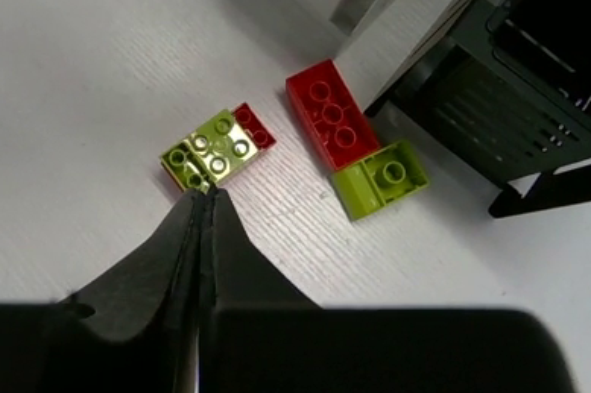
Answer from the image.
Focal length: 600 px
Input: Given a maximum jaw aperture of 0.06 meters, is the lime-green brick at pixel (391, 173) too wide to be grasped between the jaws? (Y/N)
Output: N.
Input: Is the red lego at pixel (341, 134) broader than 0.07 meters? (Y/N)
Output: N.
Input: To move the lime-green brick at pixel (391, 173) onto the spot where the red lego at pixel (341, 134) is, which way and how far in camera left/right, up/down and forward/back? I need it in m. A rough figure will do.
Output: Left by 0.03 meters, up by 0.02 meters, forward by 0.00 meters.
